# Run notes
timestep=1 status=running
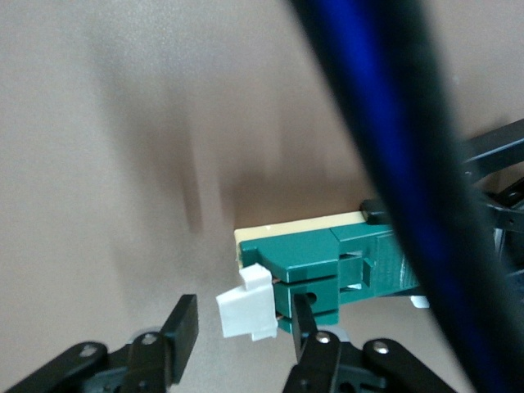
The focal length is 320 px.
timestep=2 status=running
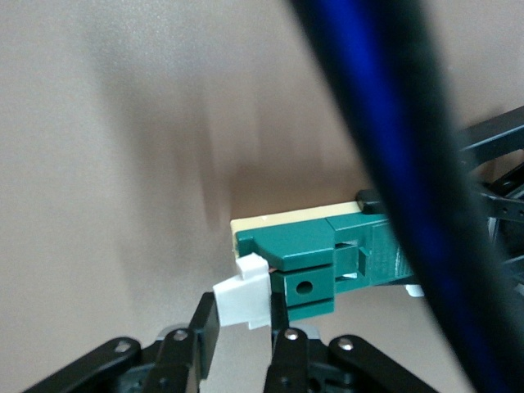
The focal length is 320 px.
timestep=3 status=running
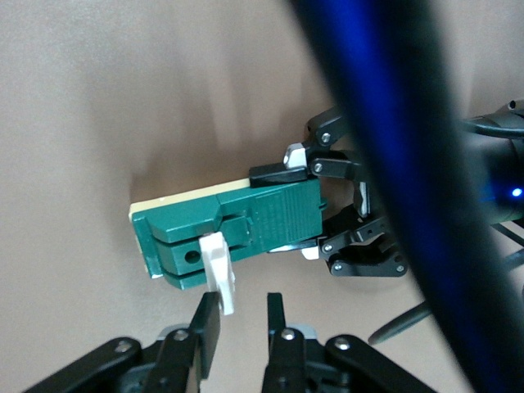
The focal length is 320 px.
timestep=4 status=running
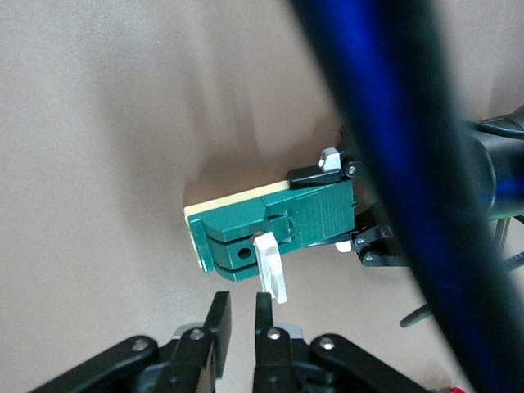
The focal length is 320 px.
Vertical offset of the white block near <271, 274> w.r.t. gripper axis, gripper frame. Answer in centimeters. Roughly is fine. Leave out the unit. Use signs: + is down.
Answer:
-1
